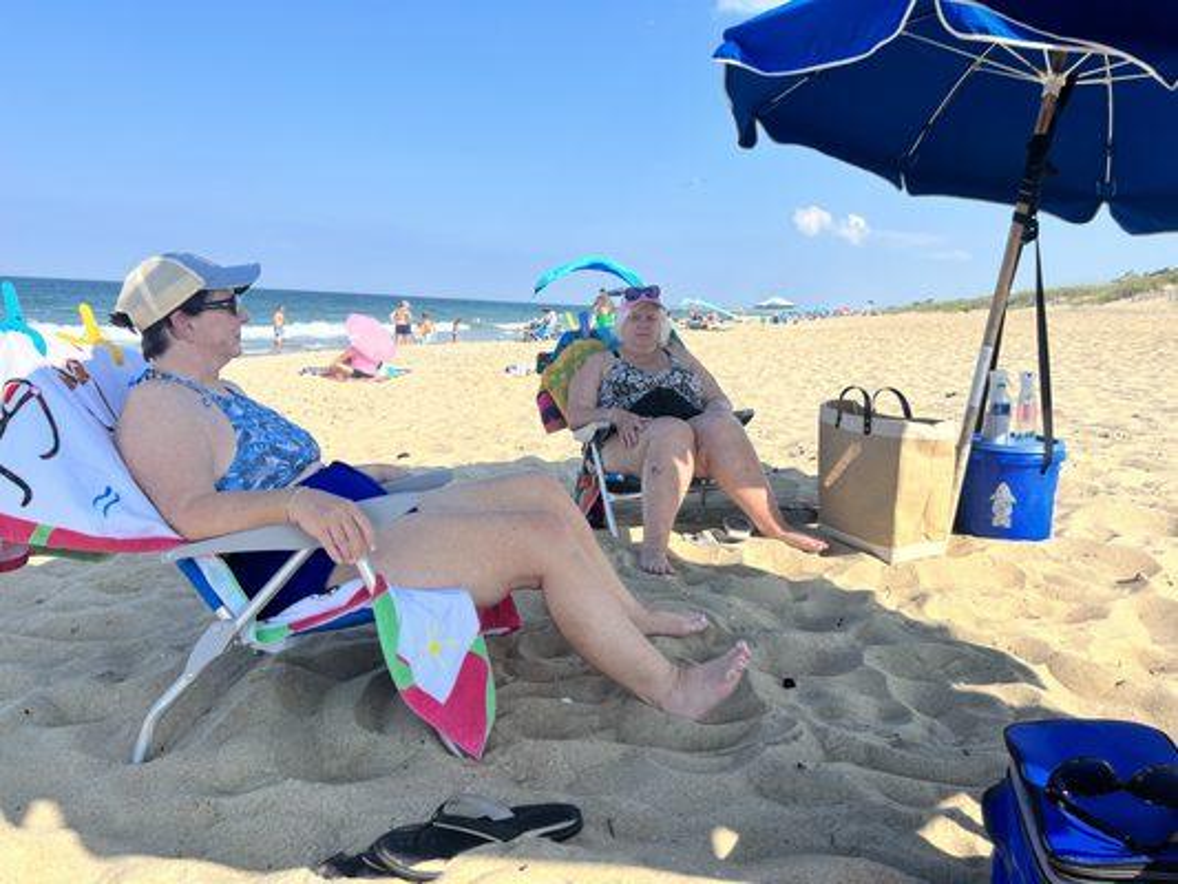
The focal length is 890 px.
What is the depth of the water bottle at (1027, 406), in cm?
373.2
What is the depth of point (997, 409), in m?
3.584
